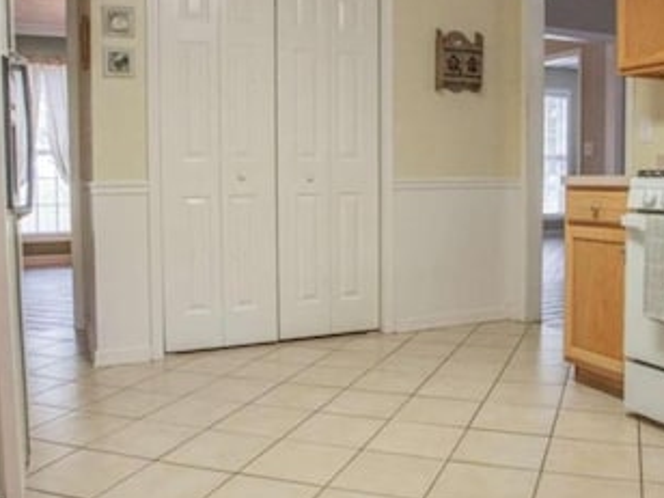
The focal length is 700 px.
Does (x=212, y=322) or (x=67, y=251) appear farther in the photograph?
(x=67, y=251)

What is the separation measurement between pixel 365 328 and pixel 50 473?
2079 millimetres

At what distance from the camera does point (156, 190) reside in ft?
11.5

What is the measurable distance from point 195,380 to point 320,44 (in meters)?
1.86

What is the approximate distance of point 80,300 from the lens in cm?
428

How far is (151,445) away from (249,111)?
1.83 meters

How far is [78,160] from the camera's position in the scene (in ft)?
13.4

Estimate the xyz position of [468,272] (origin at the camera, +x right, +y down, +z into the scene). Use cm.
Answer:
(85, 14, 423)

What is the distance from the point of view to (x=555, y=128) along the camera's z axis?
30.0 feet

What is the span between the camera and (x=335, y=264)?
3.93 m

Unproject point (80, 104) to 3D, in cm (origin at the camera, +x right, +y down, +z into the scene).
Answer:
(-139, -81, 405)

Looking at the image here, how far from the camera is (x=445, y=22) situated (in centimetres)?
401

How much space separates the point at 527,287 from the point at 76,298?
9.03ft

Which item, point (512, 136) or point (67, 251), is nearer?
point (512, 136)

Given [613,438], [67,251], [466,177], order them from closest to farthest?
[613,438], [466,177], [67,251]

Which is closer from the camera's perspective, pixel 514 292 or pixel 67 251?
pixel 514 292

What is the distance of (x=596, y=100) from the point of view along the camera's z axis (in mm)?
7842

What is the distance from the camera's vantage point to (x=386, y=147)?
12.9ft

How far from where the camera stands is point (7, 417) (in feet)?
5.62

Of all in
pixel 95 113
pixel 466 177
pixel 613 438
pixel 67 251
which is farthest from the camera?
pixel 67 251

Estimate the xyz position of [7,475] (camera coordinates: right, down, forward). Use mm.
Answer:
(-743, 522, 1726)

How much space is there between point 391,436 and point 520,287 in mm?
2076

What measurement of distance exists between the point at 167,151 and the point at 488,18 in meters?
2.07
